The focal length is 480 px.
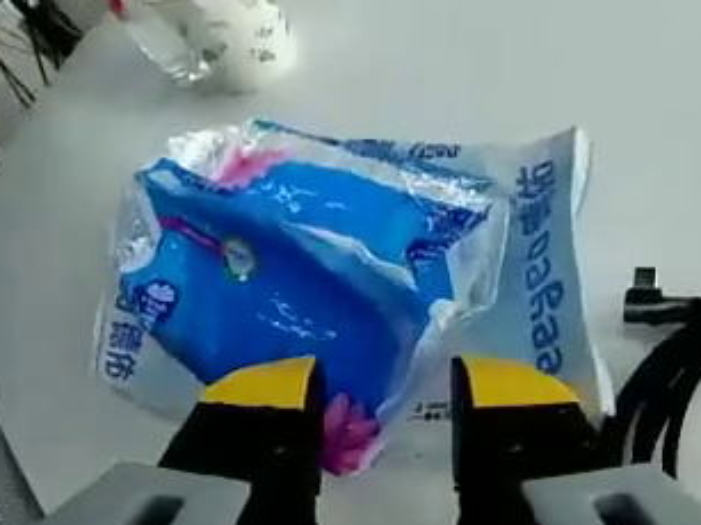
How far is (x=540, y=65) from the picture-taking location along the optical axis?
18.9 centimetres

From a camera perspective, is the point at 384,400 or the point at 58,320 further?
the point at 58,320

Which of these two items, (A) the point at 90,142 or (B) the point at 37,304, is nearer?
(B) the point at 37,304

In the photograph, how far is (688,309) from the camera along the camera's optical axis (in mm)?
117

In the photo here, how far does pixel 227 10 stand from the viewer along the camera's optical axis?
0.21m

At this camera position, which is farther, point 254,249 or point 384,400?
point 254,249

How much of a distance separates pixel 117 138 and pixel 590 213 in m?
0.30

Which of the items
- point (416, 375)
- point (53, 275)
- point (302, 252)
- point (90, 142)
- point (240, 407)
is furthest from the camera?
point (90, 142)

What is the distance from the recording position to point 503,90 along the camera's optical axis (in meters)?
0.19

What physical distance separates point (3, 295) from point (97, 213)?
0.12 m

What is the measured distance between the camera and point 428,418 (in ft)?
0.46

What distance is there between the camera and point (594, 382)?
0.11m

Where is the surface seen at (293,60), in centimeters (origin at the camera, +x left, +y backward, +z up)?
(3.4, -25.8, 11.4)

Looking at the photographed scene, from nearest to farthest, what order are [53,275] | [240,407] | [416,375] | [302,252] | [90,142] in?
[240,407] → [416,375] → [302,252] → [53,275] → [90,142]

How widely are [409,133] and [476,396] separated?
0.14 metres

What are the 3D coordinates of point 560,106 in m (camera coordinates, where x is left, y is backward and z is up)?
(-0.087, -0.178, 0.061)

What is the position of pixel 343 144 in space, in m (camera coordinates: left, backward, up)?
(0.003, -0.198, 0.049)

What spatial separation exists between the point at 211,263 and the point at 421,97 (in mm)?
119

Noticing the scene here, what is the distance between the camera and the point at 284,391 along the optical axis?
0.10 metres

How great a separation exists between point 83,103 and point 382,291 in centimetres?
36.2

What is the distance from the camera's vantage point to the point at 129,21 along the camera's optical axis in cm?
24.3

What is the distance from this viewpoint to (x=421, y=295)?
126 mm

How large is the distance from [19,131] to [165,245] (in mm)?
379
